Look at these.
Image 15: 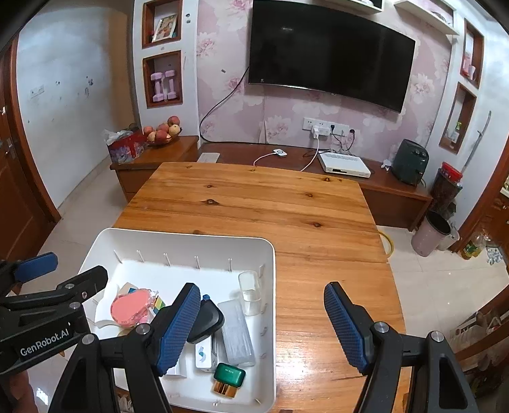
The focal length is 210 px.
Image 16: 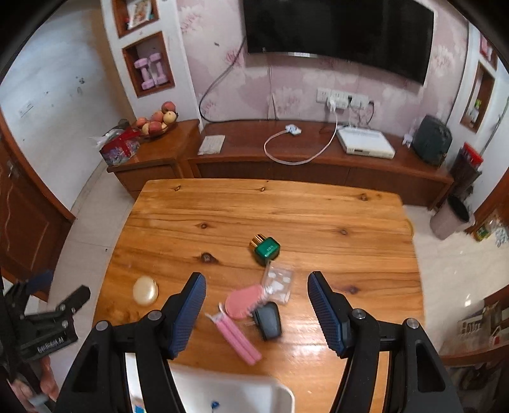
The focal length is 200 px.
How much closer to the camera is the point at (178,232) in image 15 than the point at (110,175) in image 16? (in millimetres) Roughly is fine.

1173 millimetres

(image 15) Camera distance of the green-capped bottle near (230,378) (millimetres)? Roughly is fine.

191 millimetres

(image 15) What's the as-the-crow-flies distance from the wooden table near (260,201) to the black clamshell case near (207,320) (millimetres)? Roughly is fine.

344 millimetres

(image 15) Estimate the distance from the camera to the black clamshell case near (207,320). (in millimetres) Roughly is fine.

217 millimetres

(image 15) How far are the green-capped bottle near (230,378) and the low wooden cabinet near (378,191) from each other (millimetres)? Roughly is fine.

1343 millimetres

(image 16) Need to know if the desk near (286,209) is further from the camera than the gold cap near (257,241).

yes

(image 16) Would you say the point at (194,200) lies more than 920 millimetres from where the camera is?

no

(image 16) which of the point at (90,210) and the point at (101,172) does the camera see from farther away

the point at (101,172)

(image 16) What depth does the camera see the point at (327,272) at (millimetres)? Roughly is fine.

312 millimetres

